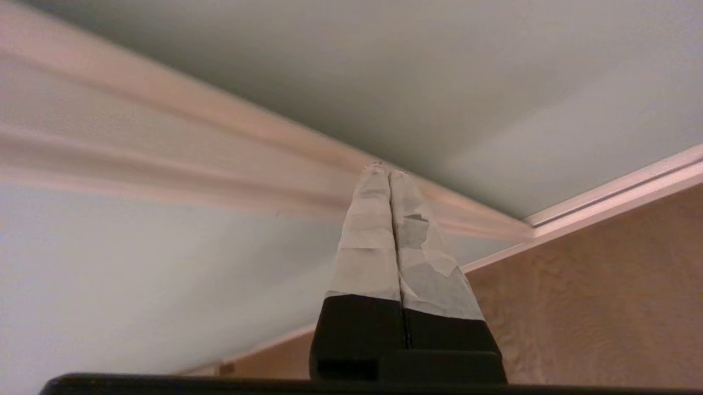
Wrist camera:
- what depth is the surface at column 670, row 257 at
Round it. Don't use digits.
- twenty-four inches
- what depth is the surface at column 226, row 368 at
Round it. Don't use digits.
- forty-six inches
- what depth is the surface at column 519, row 351 at
Round it. Don't use digits.
- twenty-eight inches
- what depth is the surface at column 217, row 366 at
Round it. Don't use digits.
- forty-five inches
